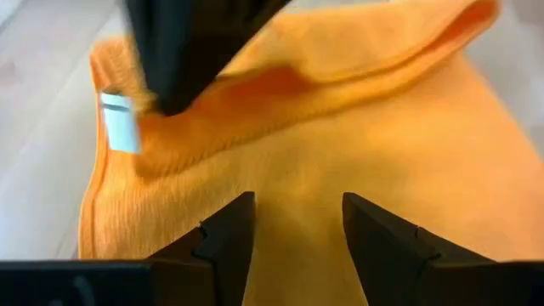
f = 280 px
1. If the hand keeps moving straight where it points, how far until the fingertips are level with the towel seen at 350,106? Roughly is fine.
Still 4 centimetres.
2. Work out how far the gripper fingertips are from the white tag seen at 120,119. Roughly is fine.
I'd put it at 7 centimetres.
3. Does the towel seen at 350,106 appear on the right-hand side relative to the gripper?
yes
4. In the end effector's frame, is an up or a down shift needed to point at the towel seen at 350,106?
Move up.
